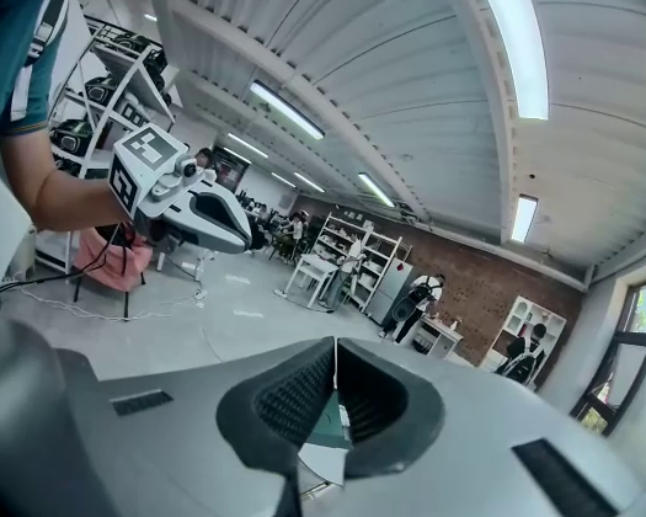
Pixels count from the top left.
<question>Less than 2 m from the camera: is that where pixel (487, 275) is? Return a boolean.</question>
<answer>False</answer>
<question>Less than 10 m from the camera: is that where pixel (278, 265) is? Return a boolean.</question>
<answer>True</answer>
<question>Less than 1 m from the camera: is that where pixel (502, 203) is? Return a boolean.</question>
<answer>False</answer>
